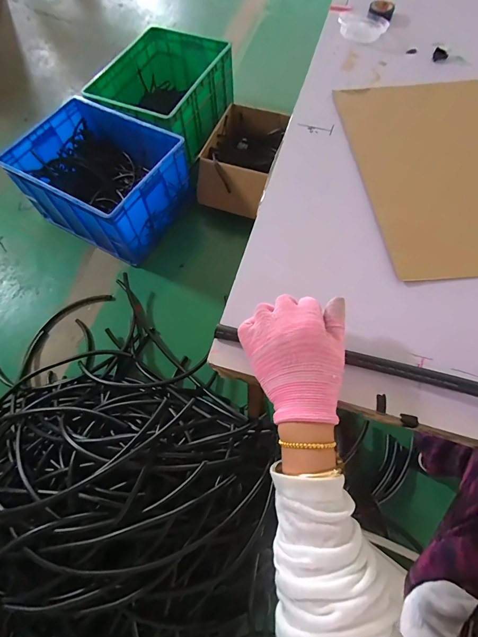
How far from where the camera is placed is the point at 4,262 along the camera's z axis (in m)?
1.23

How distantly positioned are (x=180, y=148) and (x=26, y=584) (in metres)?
1.23

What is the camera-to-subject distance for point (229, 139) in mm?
1285

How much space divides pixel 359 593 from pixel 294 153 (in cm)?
50.8

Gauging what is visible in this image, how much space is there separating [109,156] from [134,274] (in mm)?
516

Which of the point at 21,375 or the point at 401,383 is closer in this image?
the point at 401,383

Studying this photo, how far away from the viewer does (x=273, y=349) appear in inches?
12.44

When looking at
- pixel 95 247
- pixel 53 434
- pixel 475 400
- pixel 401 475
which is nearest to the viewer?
pixel 475 400

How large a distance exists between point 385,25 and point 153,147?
2.729 ft

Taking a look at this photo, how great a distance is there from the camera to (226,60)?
1333 millimetres

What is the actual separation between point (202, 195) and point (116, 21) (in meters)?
1.62

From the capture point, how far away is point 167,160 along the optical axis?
1113mm

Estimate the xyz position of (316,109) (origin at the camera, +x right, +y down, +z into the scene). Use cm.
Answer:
(11.8, -31.9, 51.0)

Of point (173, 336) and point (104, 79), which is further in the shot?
point (104, 79)

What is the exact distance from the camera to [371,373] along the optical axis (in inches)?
13.54

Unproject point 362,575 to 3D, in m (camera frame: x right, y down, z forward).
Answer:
(0.097, 0.201, 0.261)

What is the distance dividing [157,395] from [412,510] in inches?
29.27

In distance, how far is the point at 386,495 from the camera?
859mm

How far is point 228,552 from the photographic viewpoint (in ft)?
2.36

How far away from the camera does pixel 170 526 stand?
68.6 cm

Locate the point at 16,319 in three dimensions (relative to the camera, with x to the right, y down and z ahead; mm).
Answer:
(-757, 5, 1134)

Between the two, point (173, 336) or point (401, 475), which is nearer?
point (401, 475)

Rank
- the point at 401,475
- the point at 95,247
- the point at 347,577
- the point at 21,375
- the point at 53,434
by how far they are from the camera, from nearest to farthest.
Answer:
the point at 347,577
the point at 53,434
the point at 401,475
the point at 21,375
the point at 95,247
